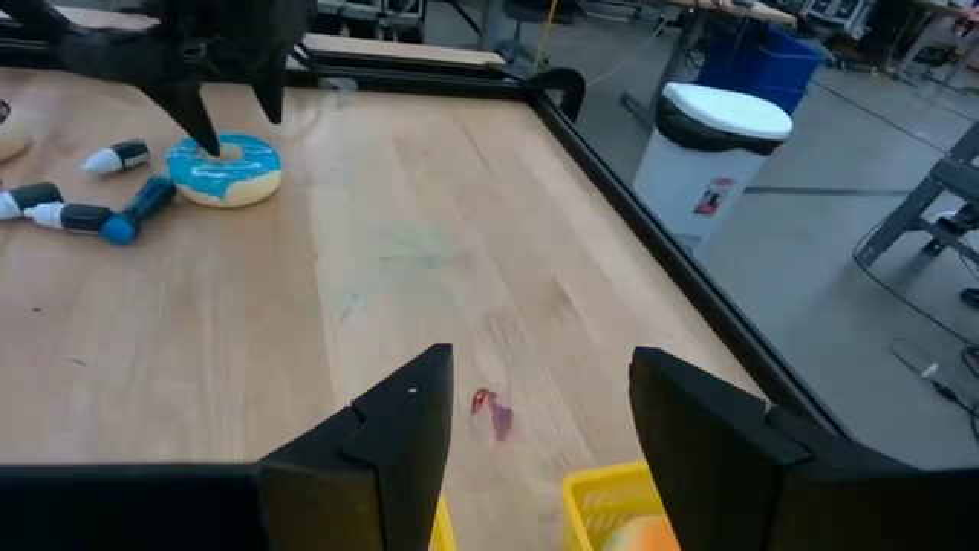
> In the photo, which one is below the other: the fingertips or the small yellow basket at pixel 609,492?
In the photo, the small yellow basket at pixel 609,492 is below the fingertips.
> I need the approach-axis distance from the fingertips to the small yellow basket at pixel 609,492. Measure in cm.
Roughly 8.6 centimeters.
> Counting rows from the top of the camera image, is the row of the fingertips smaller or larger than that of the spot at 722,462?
The row number is smaller for the fingertips.
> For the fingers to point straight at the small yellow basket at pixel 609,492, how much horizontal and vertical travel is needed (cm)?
It needs 4.4 centimeters to the right and 12.0 centimeters down.
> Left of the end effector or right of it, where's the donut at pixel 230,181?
Left, as far as I can tell.
